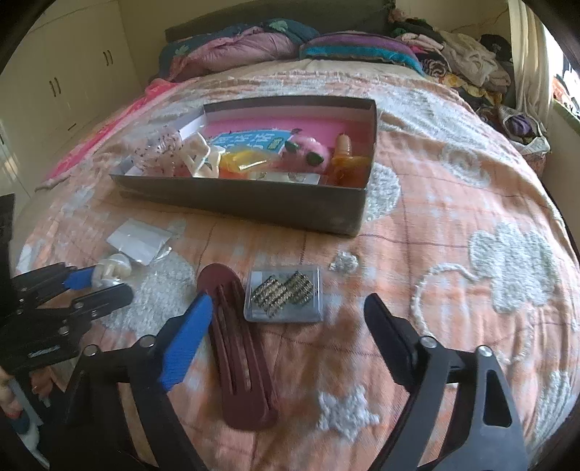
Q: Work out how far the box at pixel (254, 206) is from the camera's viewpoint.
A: 6.4in
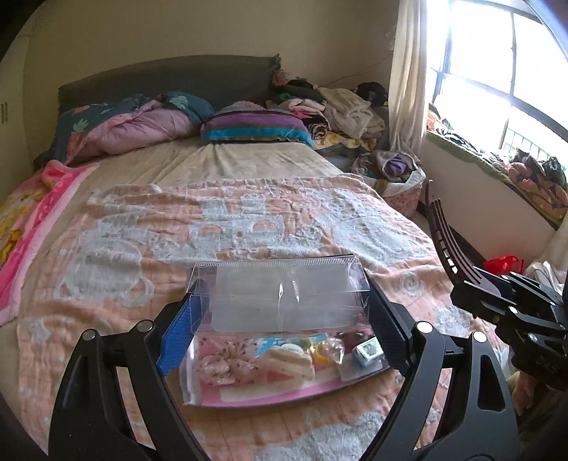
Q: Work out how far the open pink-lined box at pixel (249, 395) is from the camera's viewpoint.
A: 8.2in
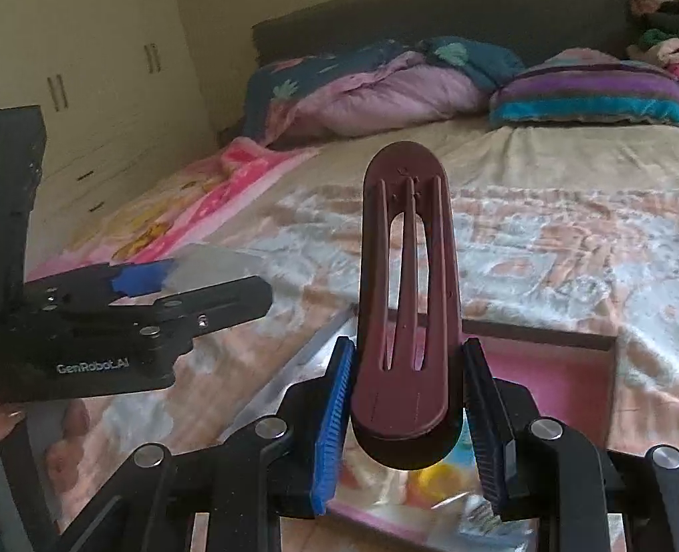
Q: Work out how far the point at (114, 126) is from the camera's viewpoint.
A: 87.1in
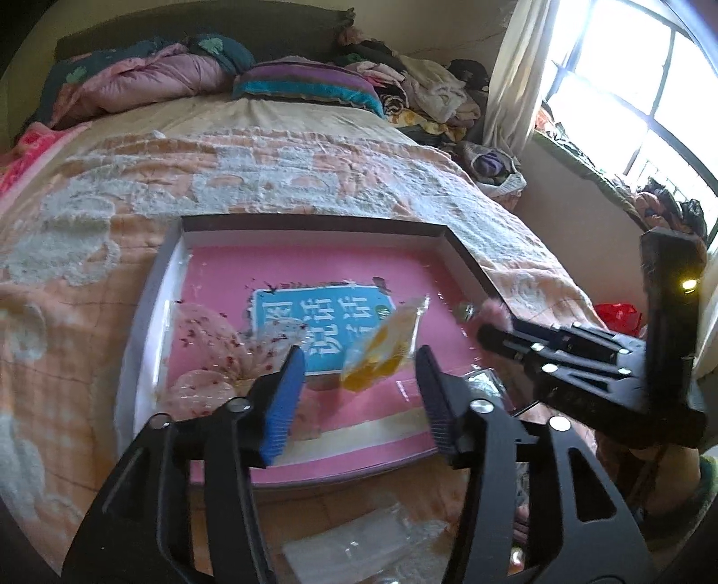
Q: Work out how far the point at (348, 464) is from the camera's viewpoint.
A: 5.7in
